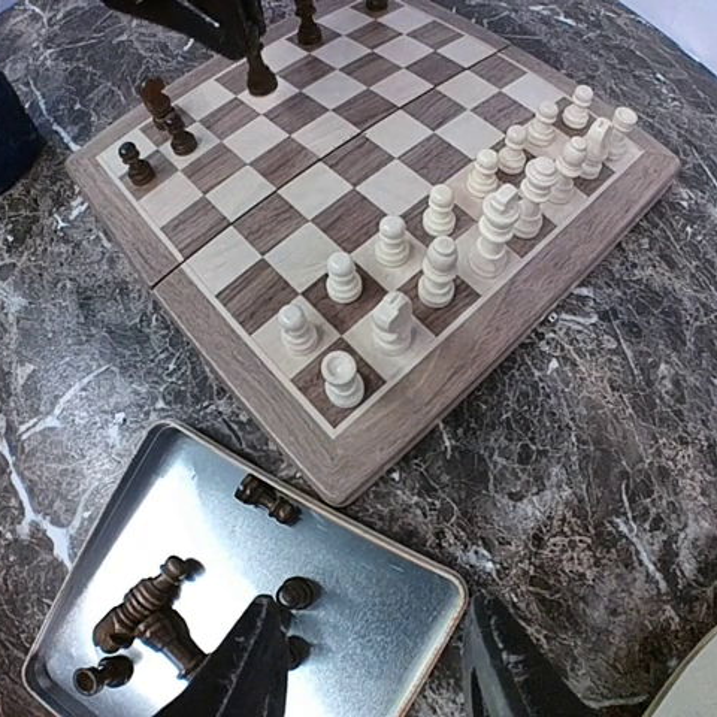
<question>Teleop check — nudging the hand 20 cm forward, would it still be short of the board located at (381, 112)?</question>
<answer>Yes</answer>
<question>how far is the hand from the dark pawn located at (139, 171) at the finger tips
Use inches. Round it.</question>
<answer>11 in</answer>
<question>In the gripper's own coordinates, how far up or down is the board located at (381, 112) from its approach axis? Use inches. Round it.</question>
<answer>Up: 4 in</answer>
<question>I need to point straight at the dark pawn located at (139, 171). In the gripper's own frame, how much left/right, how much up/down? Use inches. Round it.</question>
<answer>Left: 5 in, up: 3 in</answer>
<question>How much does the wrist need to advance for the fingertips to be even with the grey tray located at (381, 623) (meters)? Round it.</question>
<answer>0.08 m</answer>
